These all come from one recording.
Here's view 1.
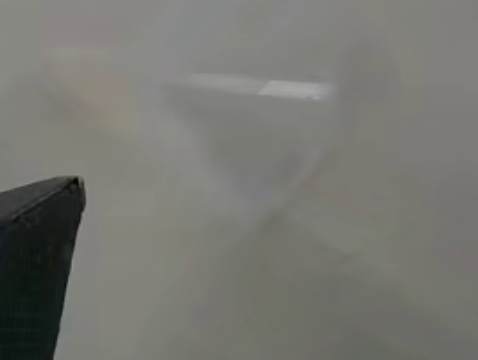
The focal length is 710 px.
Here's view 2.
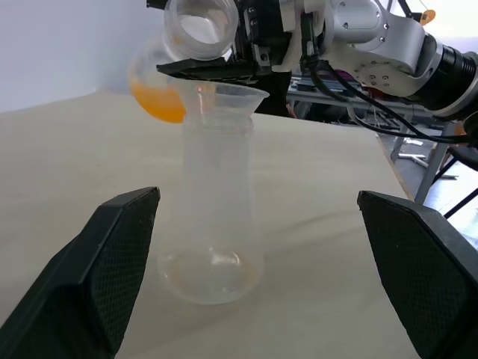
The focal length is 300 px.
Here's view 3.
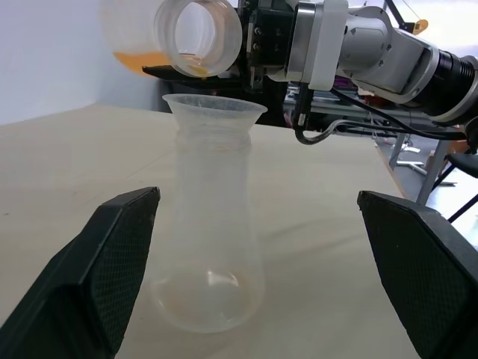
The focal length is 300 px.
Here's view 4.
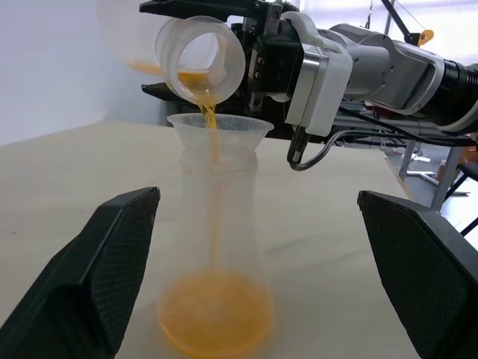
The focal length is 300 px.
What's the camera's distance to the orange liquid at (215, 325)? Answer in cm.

The orange liquid at (215, 325) lies at roughly 21.7 centimeters from the camera.

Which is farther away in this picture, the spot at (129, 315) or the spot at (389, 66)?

Out of the spot at (129, 315) and the spot at (389, 66), the one further from the camera is the spot at (389, 66).

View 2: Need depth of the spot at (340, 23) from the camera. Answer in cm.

The depth at the spot at (340, 23) is 23.4 centimeters.

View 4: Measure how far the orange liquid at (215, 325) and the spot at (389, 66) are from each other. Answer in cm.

The distance of the orange liquid at (215, 325) from the spot at (389, 66) is about 25.2 centimeters.

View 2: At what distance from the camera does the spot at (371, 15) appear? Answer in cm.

From the look of it, the spot at (371, 15) is 24.0 centimeters from the camera.

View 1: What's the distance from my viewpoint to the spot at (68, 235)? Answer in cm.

The spot at (68, 235) is at a depth of 9.6 centimeters.

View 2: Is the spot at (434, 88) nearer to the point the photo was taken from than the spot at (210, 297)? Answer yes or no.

no

